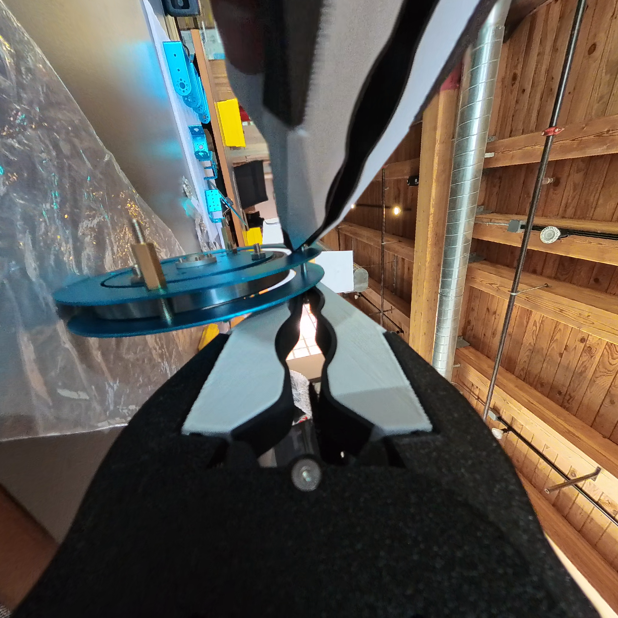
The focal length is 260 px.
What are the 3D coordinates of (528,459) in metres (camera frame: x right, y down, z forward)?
(2.603, 1.786, 3.077)

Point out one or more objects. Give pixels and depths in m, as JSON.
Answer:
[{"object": "ribbed silver duct", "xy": [464, 187], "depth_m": 2.480}]

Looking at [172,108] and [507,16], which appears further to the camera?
[507,16]

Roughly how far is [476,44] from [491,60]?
17.0 cm

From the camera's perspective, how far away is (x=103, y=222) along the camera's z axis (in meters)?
0.155

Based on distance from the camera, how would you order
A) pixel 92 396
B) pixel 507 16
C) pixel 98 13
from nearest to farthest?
pixel 92 396 → pixel 98 13 → pixel 507 16

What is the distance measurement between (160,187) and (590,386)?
3.437 m

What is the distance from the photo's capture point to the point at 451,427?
6.4cm

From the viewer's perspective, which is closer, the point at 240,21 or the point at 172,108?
the point at 240,21

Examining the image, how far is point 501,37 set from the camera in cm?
204.7

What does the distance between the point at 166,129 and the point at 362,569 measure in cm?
44.3

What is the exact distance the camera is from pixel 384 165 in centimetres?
454.3

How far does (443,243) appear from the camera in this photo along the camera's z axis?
3.117 m

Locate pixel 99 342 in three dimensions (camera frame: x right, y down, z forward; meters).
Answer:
(-0.107, 0.017, 0.133)

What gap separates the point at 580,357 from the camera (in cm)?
234.4

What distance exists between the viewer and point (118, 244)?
16.7 centimetres

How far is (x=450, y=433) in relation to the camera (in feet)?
0.206

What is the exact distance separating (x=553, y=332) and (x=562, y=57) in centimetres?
233.4
